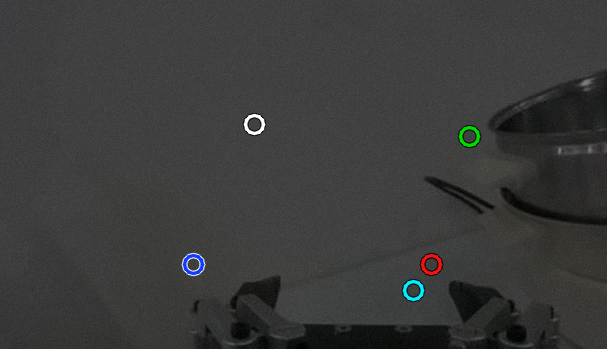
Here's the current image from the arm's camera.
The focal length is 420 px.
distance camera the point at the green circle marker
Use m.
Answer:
0.658
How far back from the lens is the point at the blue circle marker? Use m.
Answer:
0.726
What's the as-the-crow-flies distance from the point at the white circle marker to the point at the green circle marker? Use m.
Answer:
0.345
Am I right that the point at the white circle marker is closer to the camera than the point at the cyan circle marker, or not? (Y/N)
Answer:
N
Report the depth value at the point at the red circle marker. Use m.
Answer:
0.634
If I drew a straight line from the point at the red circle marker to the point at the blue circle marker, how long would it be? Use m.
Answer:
0.395
